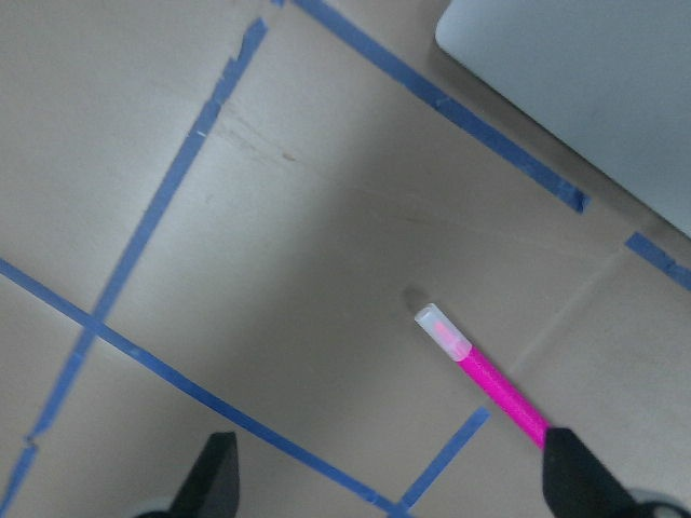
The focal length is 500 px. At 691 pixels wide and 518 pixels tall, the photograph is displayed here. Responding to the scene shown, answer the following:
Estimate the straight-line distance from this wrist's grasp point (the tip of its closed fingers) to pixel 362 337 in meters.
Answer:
0.204

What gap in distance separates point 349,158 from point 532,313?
0.168m

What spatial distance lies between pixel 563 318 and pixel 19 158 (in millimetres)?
395

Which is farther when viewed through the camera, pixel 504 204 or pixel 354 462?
pixel 354 462

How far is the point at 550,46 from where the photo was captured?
300 mm

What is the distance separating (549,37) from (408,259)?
16.1 centimetres

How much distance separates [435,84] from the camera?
12.37 inches

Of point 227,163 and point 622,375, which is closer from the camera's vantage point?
point 227,163

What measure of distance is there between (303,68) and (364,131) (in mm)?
55

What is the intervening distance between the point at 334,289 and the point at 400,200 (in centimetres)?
7.8

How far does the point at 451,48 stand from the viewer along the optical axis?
0.304m

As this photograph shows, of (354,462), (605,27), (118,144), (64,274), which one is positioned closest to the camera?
(605,27)

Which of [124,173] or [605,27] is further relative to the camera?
[124,173]

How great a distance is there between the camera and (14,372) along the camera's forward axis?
1.264ft

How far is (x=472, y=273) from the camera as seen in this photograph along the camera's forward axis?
0.347 meters

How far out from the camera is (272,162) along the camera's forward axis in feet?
1.100

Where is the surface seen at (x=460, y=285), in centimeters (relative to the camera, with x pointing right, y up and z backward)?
(7.8, -1.7, -35.0)

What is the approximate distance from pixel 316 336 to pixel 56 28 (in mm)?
268

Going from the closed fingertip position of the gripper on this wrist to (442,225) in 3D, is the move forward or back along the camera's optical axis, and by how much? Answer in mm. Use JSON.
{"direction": "forward", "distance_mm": 179}

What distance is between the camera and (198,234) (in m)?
0.352

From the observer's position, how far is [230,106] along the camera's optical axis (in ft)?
1.076

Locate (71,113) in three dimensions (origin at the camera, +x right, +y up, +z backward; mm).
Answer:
(-186, 99, -336)

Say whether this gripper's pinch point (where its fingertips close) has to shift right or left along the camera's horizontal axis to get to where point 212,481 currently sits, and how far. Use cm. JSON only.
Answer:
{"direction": "left", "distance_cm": 4.5}

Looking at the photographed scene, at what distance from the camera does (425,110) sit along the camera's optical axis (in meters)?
0.321

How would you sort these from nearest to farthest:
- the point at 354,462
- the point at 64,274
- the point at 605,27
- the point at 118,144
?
the point at 605,27 → the point at 118,144 → the point at 64,274 → the point at 354,462

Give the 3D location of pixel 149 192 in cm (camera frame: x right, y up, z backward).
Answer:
(-13.8, 4.7, -34.7)

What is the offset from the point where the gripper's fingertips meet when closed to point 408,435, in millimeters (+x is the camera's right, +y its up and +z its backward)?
(34, -76, -224)
